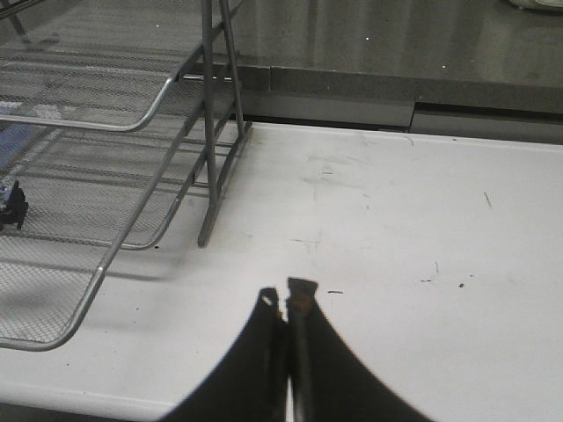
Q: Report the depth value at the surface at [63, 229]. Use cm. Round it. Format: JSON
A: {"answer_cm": 49}
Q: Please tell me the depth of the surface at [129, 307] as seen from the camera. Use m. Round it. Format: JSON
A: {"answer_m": 0.41}
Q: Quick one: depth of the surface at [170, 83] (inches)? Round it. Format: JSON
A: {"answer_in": 15}
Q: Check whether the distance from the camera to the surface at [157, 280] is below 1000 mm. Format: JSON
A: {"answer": true}
